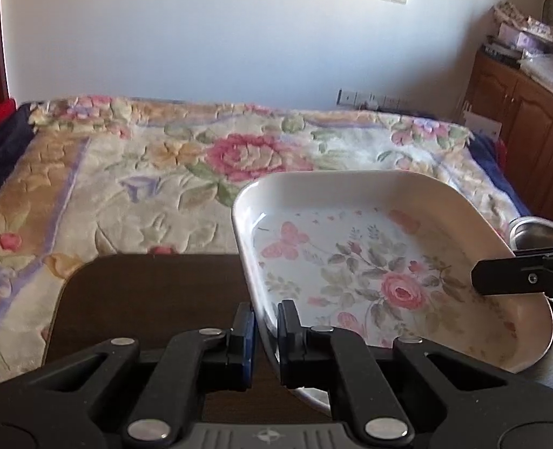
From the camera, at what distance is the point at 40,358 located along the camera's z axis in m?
0.455

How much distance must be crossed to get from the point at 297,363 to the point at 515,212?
108.0 cm

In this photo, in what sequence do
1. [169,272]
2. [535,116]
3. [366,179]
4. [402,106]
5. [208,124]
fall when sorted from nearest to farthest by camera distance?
[366,179] < [169,272] < [208,124] < [535,116] < [402,106]

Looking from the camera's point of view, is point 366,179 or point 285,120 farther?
point 285,120

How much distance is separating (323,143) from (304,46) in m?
0.925

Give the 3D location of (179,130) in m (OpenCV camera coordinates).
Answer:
(-0.268, -0.259, 1.065)

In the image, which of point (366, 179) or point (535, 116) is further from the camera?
point (535, 116)

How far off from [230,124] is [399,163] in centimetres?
48.8

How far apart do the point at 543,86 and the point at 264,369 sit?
6.053 ft

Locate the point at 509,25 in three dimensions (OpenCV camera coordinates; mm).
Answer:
(1195, -1011, 1619)

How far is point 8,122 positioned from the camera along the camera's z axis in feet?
2.680

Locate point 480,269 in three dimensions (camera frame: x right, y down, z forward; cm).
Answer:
(10.7, 2.4, 19.1)

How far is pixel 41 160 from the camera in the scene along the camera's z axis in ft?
2.606

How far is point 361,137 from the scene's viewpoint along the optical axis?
3.851ft

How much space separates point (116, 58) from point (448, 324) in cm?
190.9

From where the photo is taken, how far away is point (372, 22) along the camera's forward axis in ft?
5.758

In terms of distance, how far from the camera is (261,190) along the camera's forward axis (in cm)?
21.5

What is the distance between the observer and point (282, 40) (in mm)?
1765

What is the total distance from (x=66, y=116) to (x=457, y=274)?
3.560 ft

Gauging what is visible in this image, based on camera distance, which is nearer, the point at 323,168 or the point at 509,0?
the point at 323,168

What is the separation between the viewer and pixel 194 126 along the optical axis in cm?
109.3

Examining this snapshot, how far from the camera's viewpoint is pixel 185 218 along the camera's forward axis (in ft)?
2.526

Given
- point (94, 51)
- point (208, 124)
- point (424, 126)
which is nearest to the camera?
point (208, 124)
